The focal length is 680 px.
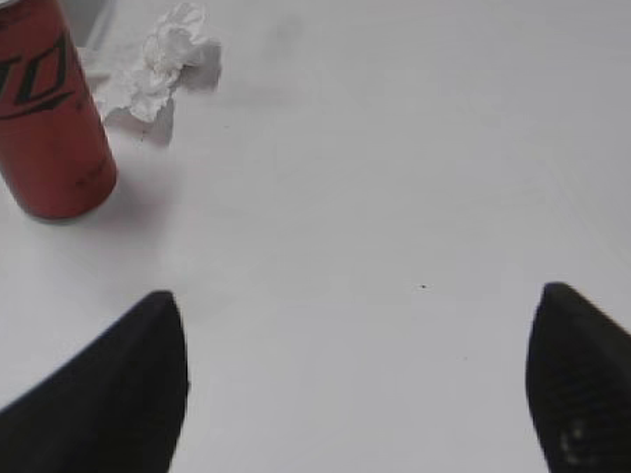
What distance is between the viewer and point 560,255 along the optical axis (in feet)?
1.258

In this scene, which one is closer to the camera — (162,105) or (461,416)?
(461,416)

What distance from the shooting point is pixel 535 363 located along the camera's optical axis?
0.117 meters

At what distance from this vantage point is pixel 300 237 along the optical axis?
38.8 cm

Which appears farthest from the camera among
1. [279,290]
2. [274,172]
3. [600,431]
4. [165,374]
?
[274,172]

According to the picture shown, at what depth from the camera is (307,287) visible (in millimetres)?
369

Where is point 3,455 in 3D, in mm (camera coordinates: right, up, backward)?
(-32, -23, -77)

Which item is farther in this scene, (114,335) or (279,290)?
(279,290)

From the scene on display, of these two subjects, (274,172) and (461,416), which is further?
(274,172)

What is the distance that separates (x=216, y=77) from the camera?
0.463 m

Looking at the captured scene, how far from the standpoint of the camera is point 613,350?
3.64 inches

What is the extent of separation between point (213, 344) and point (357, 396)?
0.076 m

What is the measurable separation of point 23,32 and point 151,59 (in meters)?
0.153

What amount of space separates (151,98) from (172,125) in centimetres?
2.0

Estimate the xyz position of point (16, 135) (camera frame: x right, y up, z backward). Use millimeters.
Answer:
(-139, 48, -333)

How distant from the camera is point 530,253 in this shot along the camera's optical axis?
383mm

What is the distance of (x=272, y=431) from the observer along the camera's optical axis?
324 millimetres

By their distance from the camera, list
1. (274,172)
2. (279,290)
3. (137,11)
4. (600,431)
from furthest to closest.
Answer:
(137,11), (274,172), (279,290), (600,431)

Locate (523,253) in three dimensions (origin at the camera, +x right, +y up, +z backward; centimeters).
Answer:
(11.8, -1.0, -38.3)

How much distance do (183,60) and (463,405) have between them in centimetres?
27.2

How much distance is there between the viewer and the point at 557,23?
0.510 m

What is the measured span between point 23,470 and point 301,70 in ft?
1.375

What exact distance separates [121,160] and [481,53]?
260mm
